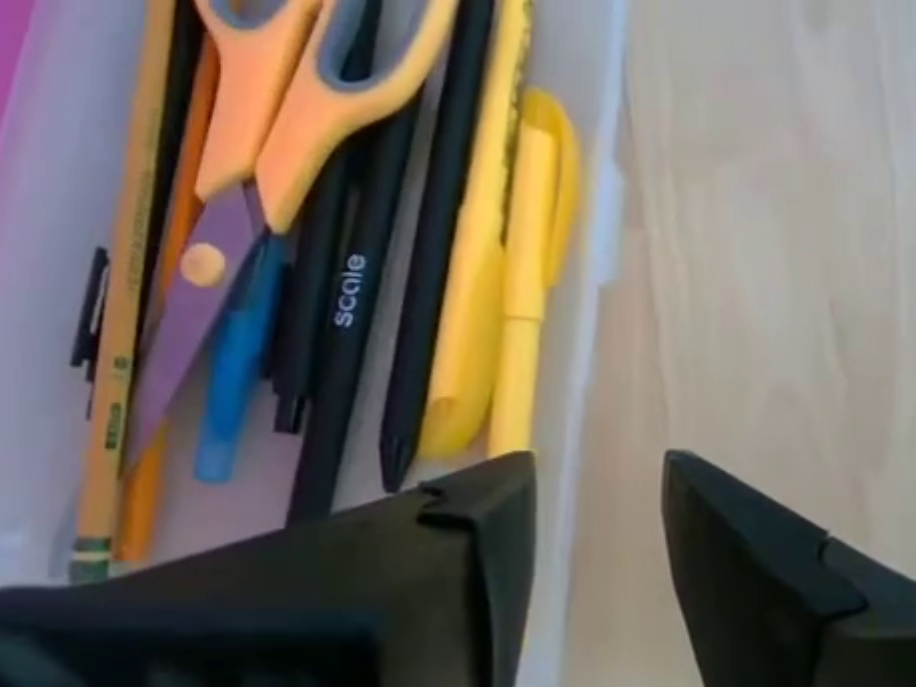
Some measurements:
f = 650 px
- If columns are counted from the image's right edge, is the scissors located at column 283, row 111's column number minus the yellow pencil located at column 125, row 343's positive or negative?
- Negative
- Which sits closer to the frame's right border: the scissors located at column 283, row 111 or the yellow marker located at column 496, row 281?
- The yellow marker
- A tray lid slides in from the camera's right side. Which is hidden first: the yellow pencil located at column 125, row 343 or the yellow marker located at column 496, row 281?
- The yellow marker
